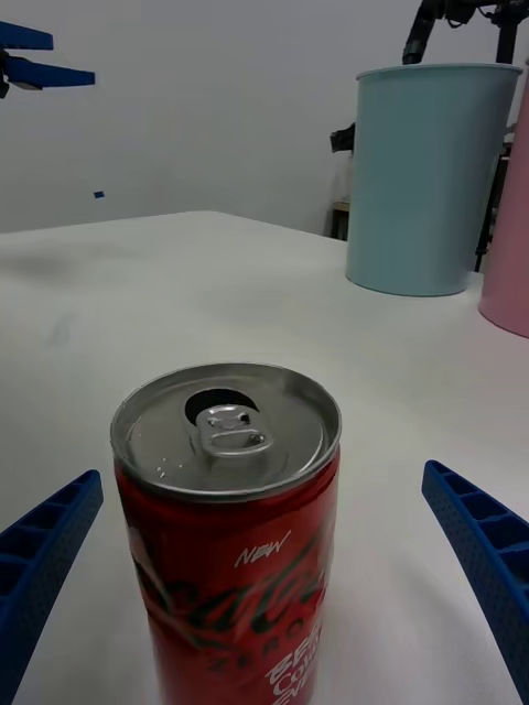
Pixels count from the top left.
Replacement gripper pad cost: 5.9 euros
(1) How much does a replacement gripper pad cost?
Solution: 5.9 euros
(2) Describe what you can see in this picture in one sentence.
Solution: A red drink can stands on a white table between two blue gripper fingers, with a light blue bin and a pink bin further back.
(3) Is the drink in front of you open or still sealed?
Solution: It has been opened.
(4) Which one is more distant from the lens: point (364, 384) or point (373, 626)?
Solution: Seen from the camera, of point (364, 384) and point (373, 626) the further one is point (364, 384).
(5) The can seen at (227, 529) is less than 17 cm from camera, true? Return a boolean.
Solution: true
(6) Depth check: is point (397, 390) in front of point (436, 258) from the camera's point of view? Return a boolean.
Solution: true
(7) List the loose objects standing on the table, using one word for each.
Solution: can, bin, bin
